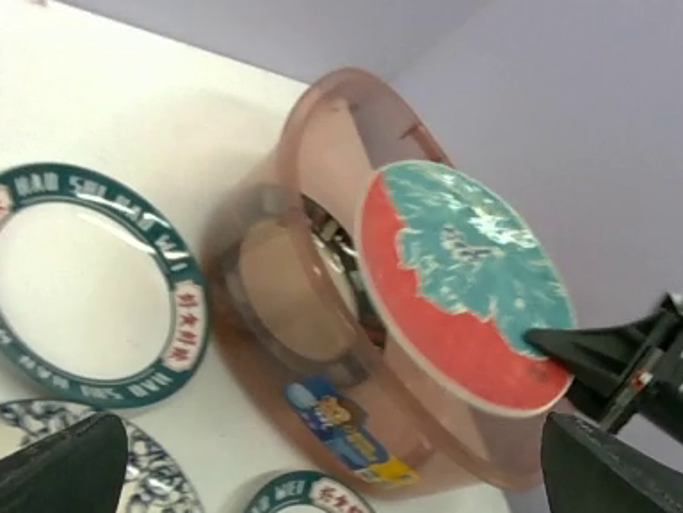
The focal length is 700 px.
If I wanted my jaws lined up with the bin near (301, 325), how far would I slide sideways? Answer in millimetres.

left: 38

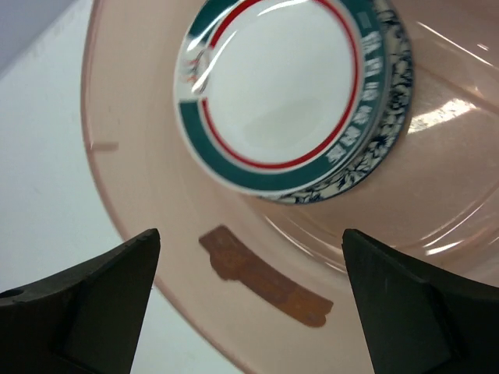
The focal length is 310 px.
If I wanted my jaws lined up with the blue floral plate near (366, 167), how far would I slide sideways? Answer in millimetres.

right: 104

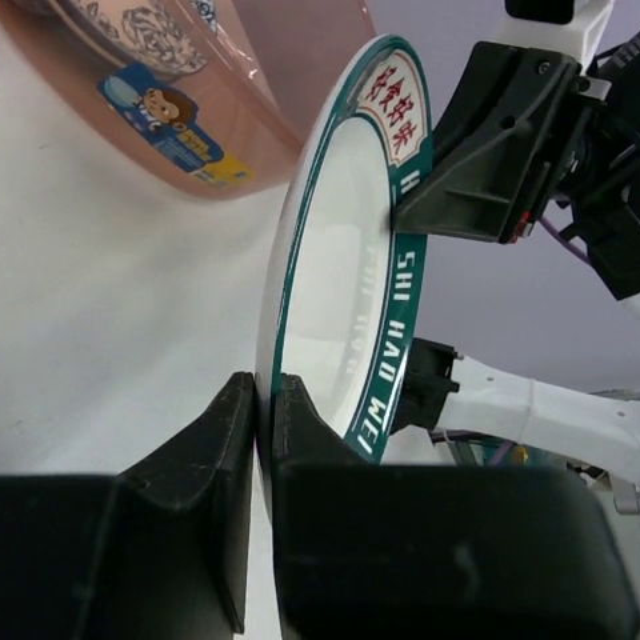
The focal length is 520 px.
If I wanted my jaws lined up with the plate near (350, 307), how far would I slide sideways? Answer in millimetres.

right: 37

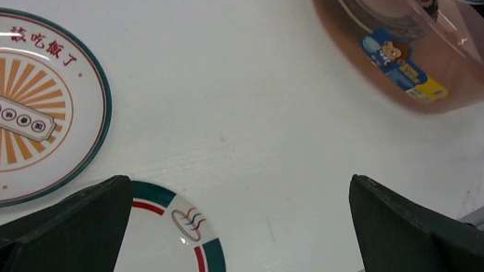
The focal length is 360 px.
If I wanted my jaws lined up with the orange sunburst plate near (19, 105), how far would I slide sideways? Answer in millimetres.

left: 226

